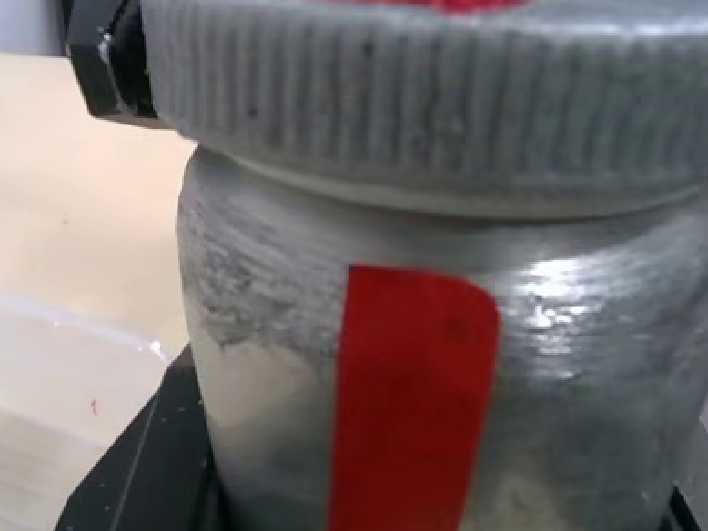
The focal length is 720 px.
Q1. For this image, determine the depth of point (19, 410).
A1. 11.4 in

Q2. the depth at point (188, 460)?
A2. 2.5 in

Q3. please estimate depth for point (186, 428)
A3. 2.7 in

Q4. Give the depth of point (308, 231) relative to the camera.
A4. 2.1 in

